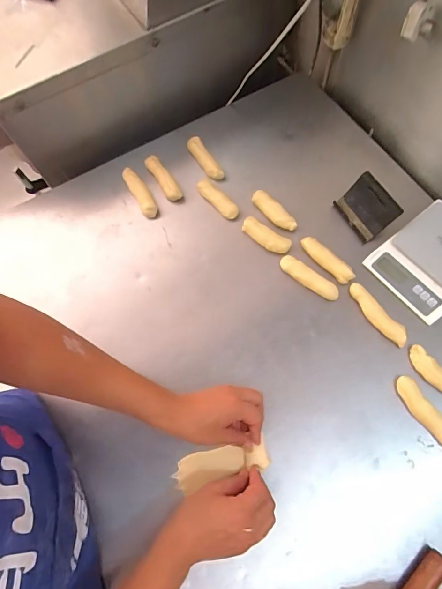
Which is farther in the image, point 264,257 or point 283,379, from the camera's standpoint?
point 264,257

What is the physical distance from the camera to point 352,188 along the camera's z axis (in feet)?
2.136

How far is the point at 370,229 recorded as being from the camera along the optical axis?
637 millimetres

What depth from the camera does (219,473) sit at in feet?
1.717

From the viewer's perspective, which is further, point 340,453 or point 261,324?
point 261,324

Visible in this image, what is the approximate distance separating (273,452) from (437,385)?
271 millimetres

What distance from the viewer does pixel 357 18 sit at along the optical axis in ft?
2.108

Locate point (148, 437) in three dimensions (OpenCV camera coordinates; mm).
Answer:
(-110, 217, 549)

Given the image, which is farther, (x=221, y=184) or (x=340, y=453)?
(x=221, y=184)

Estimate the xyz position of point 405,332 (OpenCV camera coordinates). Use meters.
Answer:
(0.297, 0.061, 0.568)

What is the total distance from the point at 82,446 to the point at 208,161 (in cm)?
54.0

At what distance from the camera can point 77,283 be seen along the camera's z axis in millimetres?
649

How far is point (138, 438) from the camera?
0.550m

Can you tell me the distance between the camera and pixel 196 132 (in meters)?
0.759

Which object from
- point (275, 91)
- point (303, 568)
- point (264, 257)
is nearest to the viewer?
point (303, 568)

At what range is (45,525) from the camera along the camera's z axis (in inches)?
14.72

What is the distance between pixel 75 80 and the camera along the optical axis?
63.2cm

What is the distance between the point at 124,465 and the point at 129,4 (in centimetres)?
78.7

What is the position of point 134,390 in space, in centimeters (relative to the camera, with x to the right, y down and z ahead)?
(-10.4, 11.5, 43.4)

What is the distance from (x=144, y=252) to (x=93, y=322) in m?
0.153

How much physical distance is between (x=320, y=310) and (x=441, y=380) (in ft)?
0.679

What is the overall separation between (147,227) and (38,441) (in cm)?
40.6

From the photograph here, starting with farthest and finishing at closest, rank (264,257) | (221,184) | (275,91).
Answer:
(275,91) > (221,184) > (264,257)
